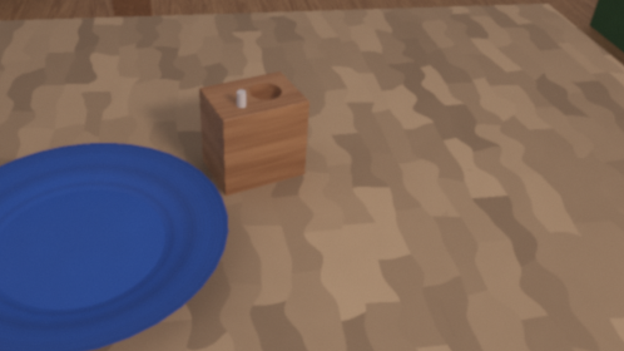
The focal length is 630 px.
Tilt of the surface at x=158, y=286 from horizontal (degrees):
17 degrees
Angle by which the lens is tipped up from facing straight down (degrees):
52 degrees
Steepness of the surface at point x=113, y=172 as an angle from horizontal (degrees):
19 degrees
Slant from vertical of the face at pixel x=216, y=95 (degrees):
89 degrees
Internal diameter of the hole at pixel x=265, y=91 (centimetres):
2 cm
